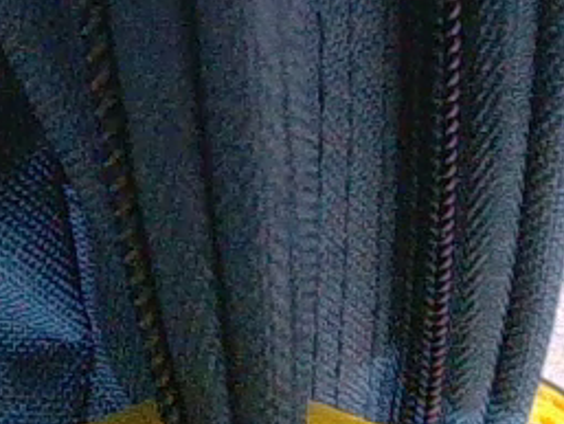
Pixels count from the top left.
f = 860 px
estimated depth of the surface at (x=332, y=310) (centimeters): 10
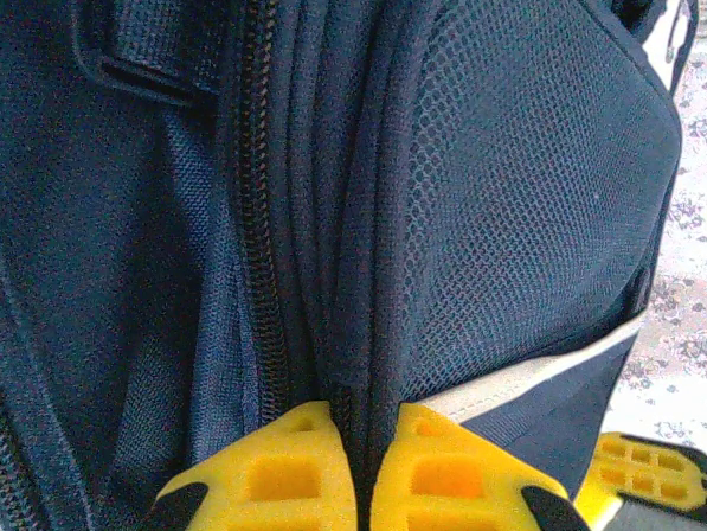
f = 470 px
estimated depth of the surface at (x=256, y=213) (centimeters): 8
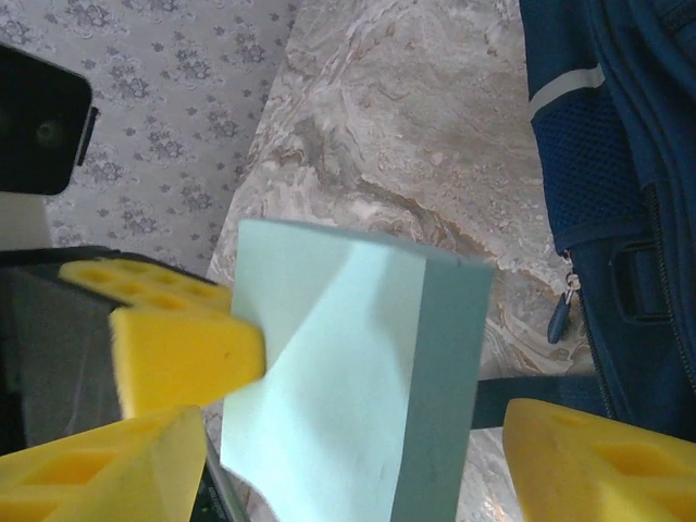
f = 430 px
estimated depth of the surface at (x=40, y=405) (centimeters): 11
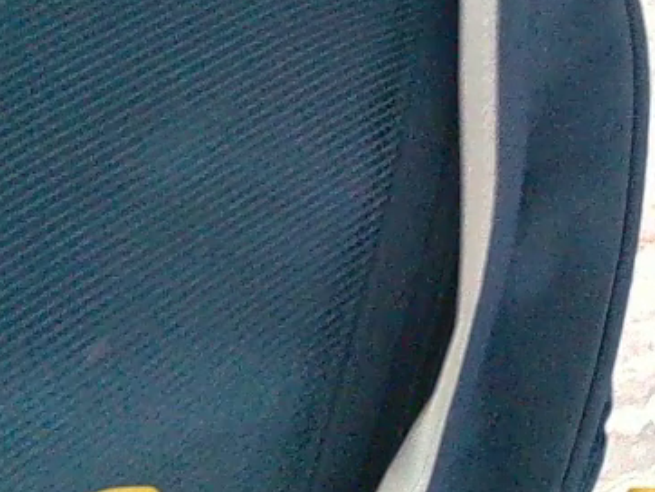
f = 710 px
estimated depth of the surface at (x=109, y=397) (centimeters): 16
